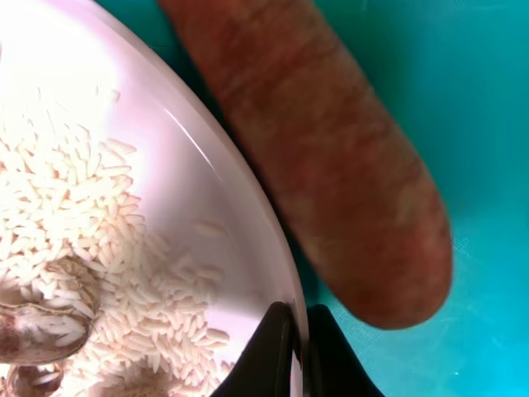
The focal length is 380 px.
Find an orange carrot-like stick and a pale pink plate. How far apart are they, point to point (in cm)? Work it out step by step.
Orange carrot-like stick: at (311, 150), depth ~ 6.2 cm
Pale pink plate: at (99, 113), depth ~ 8.4 cm
Offset across the image ~ 4.7 cm
Depth offset = 8.4 - 6.2 = 2.2 cm
Total distance = sqrt(offset across the image**2 + depth offset**2) = sqrt(4.7**2 + 2.2**2) = 5.2 cm
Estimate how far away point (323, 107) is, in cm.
6.1
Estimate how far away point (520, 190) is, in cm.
8.7
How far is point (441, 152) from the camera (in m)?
0.086
